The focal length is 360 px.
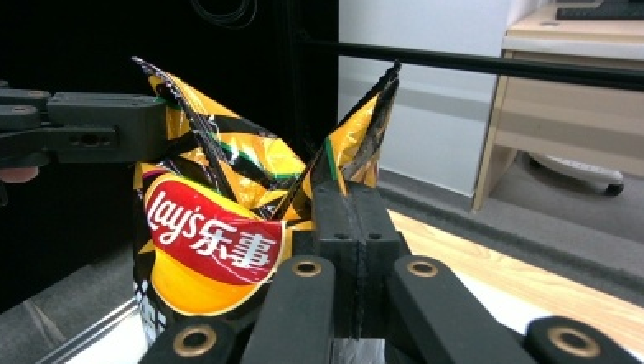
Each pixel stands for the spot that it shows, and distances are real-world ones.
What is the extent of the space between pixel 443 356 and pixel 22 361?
4.601ft

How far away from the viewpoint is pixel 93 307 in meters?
1.16

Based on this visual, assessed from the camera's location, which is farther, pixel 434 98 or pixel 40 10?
pixel 434 98

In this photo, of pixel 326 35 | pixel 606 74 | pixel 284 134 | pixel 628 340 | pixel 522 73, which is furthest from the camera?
pixel 284 134

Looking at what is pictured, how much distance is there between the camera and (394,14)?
4.540 ft

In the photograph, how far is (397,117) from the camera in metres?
1.60

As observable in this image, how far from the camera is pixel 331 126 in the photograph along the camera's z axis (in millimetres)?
1518

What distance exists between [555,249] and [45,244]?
5.898 feet

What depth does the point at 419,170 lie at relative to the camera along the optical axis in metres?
1.65

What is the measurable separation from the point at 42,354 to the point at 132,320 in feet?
3.04

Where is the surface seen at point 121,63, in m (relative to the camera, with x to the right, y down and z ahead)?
(-0.635, -0.375, 1.111)

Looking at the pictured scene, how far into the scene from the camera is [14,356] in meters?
1.02

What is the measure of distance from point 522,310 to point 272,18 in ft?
4.43

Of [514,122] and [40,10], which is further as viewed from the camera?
[514,122]

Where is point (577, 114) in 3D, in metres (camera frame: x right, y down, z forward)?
(0.842, -0.223, 1.204)

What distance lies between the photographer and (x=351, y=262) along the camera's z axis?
79mm

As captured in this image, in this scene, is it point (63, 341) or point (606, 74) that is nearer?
point (606, 74)

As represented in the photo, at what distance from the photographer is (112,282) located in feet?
4.11

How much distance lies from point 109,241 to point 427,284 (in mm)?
1504

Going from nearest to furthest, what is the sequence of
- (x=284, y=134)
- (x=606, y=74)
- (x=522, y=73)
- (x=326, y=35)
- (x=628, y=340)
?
(x=628, y=340)
(x=606, y=74)
(x=522, y=73)
(x=326, y=35)
(x=284, y=134)

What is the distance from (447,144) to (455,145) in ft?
0.11

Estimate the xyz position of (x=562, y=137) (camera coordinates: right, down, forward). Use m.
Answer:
(0.830, -0.153, 1.259)

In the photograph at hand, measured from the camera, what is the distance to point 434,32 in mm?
1328
